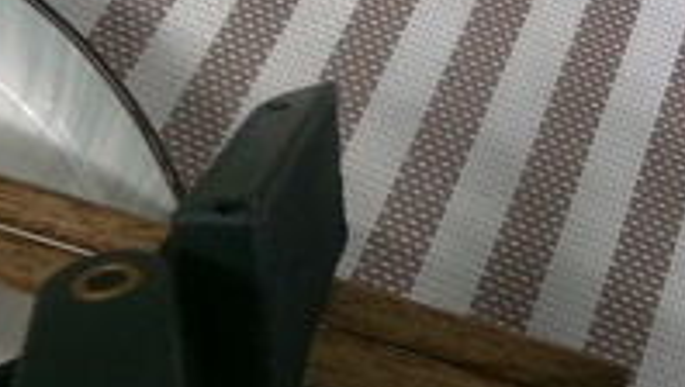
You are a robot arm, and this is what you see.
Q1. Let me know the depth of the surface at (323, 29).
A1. about 15.5 cm

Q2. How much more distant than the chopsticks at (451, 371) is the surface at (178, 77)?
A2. about 5.2 cm

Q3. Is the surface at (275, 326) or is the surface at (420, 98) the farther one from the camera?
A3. the surface at (420, 98)

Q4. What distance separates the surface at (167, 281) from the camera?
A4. about 7.1 cm

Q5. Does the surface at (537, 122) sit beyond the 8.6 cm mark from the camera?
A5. yes

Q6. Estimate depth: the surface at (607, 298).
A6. about 14.2 cm

